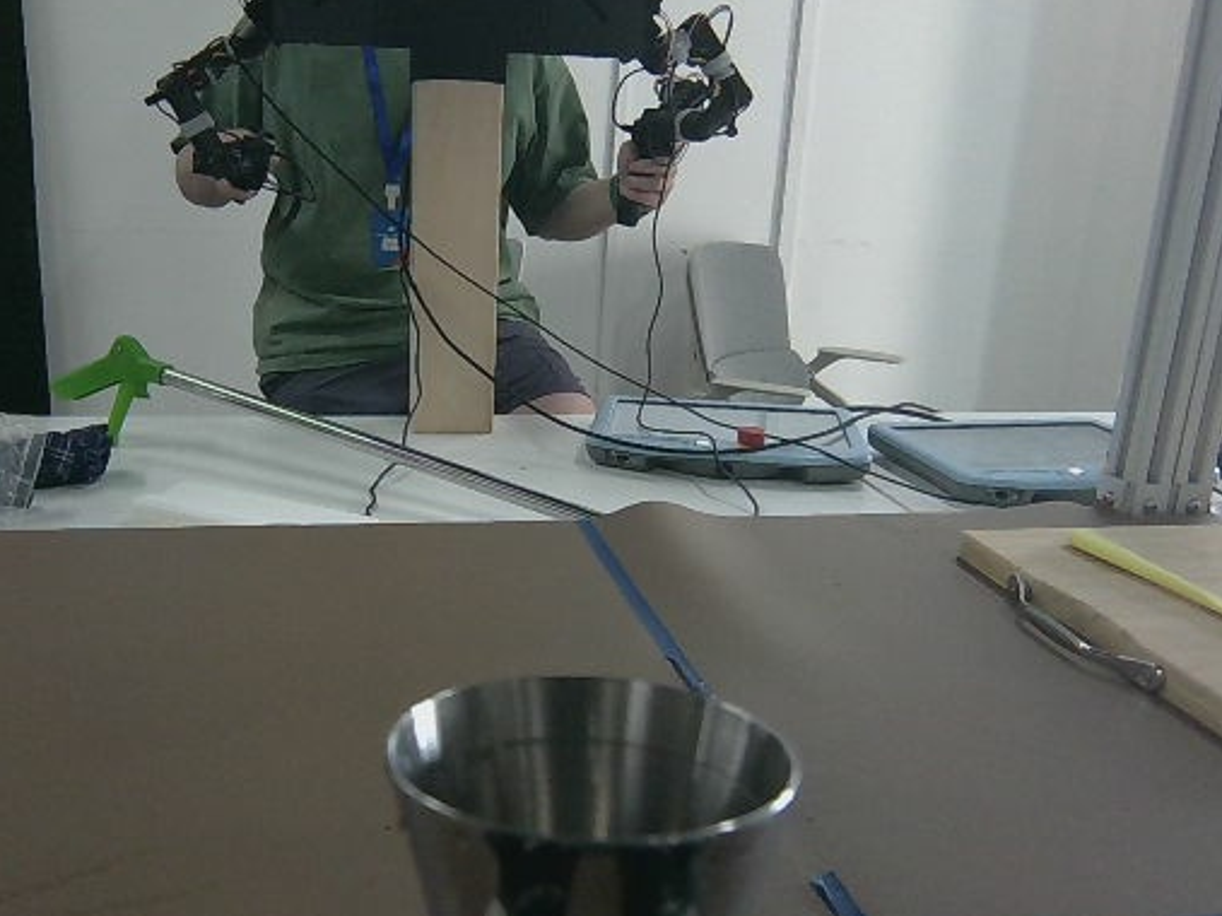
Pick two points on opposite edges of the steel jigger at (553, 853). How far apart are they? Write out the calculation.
Actual size ~ 6.7 cm
Opposite edges: (413, 853), (765, 853)
Size in pixels = 765 - 413 = 352 px
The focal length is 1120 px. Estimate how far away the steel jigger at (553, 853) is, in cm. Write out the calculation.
Distance = focal length * actual size / size in pixels = 1120 * 6.7 / 352 = 21.3 cm
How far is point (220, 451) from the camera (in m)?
1.201
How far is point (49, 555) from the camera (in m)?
0.630
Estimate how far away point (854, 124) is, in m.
2.658
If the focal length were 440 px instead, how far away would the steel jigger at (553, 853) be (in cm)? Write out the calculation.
Distance = focal length * actual size / size in pixels = 440 * 6.7 / 352 = 8.4 cm
